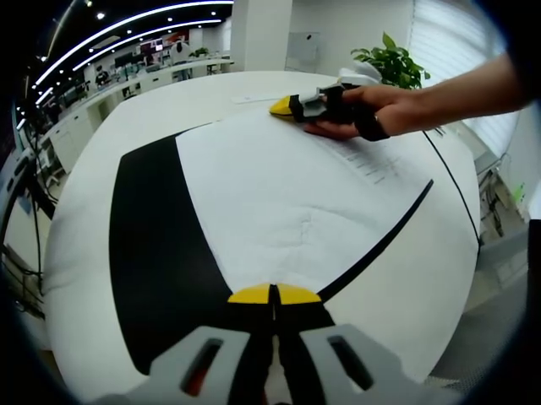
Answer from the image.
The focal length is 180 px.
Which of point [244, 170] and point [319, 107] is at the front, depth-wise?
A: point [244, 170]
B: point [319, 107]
A
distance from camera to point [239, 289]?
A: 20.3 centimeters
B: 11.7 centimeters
B
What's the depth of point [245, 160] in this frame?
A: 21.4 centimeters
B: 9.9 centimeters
A
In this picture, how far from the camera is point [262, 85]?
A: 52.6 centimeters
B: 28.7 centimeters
A
